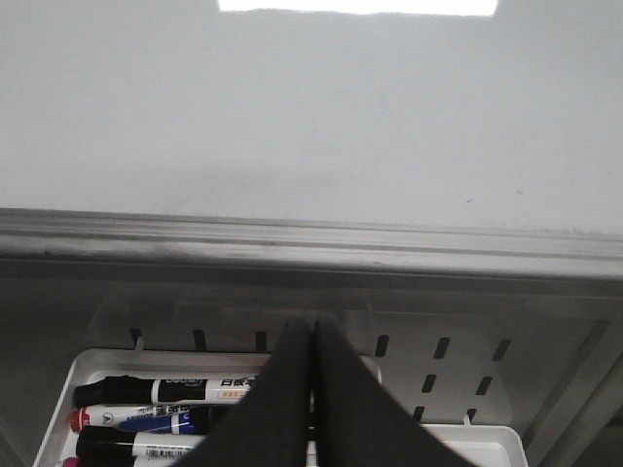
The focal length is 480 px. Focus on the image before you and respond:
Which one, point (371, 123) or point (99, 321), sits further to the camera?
point (99, 321)

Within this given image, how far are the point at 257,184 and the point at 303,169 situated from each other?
0.020m

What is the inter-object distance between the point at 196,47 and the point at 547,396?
321 mm

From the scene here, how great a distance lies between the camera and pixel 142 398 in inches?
11.80

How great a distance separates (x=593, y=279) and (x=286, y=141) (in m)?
0.138

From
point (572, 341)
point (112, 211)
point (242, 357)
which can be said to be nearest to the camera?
point (112, 211)

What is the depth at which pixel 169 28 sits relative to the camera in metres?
0.207

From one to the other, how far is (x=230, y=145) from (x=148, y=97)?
0.041 metres

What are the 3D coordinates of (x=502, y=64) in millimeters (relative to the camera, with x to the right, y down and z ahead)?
(80, -68, 204)

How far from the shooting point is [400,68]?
20.4cm

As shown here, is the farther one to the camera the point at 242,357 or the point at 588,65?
the point at 242,357

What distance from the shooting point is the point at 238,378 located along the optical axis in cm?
30.8

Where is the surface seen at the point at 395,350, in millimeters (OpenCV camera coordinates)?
(53, 84, 314)

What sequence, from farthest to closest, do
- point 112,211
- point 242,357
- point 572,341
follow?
point 242,357 > point 572,341 > point 112,211

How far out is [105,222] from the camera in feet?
0.645

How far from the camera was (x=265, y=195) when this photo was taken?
20.0 cm

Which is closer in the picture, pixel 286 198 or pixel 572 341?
pixel 286 198

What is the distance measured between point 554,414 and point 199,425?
25.1 cm

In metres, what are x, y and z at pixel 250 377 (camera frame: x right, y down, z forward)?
(-0.042, 0.100, 0.310)

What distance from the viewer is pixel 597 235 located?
201mm

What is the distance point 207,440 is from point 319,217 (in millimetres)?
137

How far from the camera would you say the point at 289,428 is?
6.9cm

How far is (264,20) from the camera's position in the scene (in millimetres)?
207
